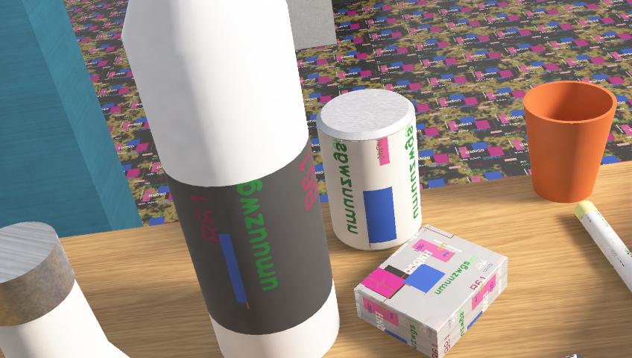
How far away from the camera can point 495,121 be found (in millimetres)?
2084

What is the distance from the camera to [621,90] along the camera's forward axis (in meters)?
2.13

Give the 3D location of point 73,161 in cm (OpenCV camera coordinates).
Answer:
(-45.0, -3.3, 125.5)

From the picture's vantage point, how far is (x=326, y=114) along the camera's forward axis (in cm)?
50.5

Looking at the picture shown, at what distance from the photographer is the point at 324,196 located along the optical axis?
188.0 centimetres

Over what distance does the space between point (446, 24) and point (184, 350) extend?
2.48 meters

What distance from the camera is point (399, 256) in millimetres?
485

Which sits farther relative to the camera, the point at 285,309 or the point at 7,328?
the point at 285,309

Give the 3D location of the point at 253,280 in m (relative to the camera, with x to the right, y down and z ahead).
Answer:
(-0.037, 0.060, 0.400)

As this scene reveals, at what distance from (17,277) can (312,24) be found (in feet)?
8.43

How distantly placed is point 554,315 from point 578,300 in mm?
22

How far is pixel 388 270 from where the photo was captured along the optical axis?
47.5 cm

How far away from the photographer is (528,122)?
53.4 centimetres

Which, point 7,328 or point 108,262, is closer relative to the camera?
point 7,328

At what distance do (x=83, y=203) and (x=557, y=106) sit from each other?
99.6 cm

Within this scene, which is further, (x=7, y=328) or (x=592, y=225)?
(x=592, y=225)

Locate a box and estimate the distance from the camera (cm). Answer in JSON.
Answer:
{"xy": [431, 290], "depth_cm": 45.3}

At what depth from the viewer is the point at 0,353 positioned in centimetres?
50.1
